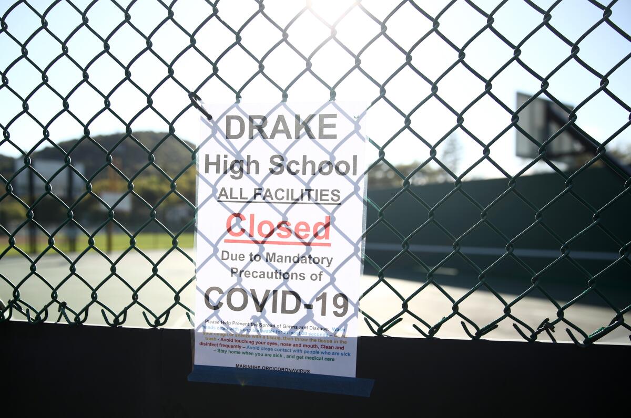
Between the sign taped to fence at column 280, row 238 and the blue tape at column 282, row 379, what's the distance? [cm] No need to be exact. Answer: approx 19 centimetres
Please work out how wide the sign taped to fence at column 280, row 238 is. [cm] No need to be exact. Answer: That'd be about 21 centimetres.
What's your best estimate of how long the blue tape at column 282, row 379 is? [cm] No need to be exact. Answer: That's around 24 centimetres.
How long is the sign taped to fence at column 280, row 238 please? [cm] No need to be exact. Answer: I make the sign taped to fence at column 280, row 238 about 35 centimetres.
